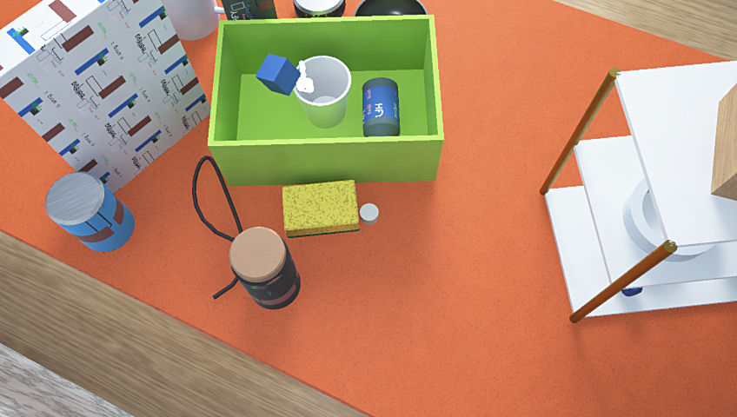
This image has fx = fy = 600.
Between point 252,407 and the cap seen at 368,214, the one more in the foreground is the cap seen at 368,214.
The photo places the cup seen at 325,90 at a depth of 91.4 centimeters.
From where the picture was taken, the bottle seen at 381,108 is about 85.6 centimeters away.
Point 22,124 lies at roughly 92.1 centimeters from the camera.
